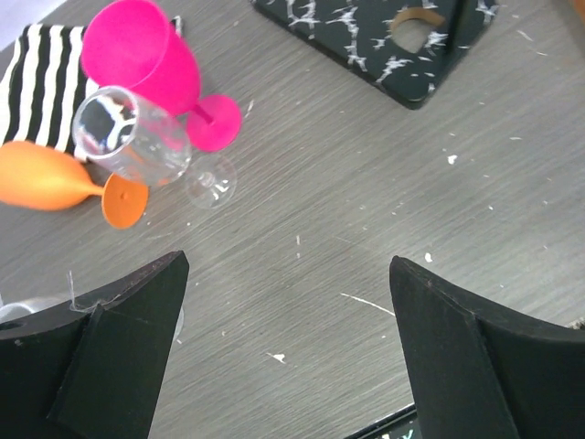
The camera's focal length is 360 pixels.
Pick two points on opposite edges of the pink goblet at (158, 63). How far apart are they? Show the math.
True span: about 18.1 cm
Edge pixels: (91, 21), (241, 116)
Span in pixels = sqrt((241 - 91)^2 + (116 - 21)^2) = 178 px
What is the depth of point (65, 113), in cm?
49.7
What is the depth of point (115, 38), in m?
0.31
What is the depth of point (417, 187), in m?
0.38
